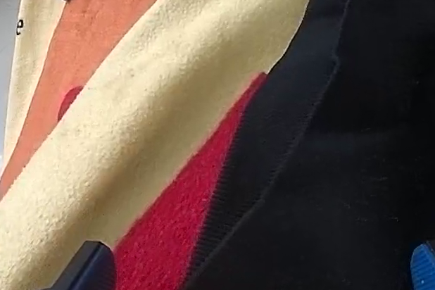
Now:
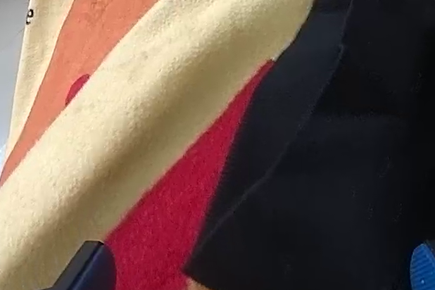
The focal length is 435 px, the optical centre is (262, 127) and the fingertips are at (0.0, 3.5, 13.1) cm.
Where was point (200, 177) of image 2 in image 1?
[191, 203]
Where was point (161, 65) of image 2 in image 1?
[147, 83]
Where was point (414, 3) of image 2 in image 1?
[410, 5]
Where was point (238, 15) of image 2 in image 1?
[227, 26]
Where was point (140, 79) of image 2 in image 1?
[125, 99]
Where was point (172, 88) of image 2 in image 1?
[159, 108]
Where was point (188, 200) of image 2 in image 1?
[179, 230]
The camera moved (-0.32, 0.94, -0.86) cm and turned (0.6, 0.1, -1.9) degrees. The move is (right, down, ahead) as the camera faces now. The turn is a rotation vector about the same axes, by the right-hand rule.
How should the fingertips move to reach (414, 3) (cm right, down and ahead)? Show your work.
Same point in image 1: (410, 5)
Lens distortion: too large to triangulate
Depth by eye ≈ 19.7 cm
Right of the camera ≈ 7.4 cm
Down from the camera ≈ -6.1 cm
From the fingertips = (right, down, depth) − fingertips = (7.4, -6.1, 19.7) − (0.0, 3.5, 13.1) = (7.4, -9.6, 6.6) cm
Would closing now pinch that exact spot? no
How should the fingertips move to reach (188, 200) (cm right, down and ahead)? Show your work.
Same point in image 1: (179, 230)
Lens distortion: small
Corrected for the turn = (179, 230) rotated by (-0.6, -0.1, 1.9) degrees = (175, 232)
Disparity in y = 232 − 200 = 32 px
Pixels from centre = 232 − 127 = 105 px
Depth = (focal length × move down − pixels from centre × move ahead) ÷ disparity = (435 × 0.94 − 105 × (-0.86)) ÷ 32 = (408.9 − (-90.3)) ÷ 32 = 499.2 ÷ 32 = 15.6 cm
Right of the camera = (x − centre x) × depth ÷ focal length = (188 − 262) × 15.6 ÷ 435 = -2.7 cm
Down from the camera = (y − centre y) × depth ÷ focal length = (200 − 127) × 15.6 ÷ 435 = 2.6 cm
From the fingertips = (right, down, depth) − fingertips = (-2.7, 2.6, 15.6) − (0.0, 3.5, 13.1) = (-2.7, -0.9, 2.5) cm
Would closing now pinch that exact spot? no
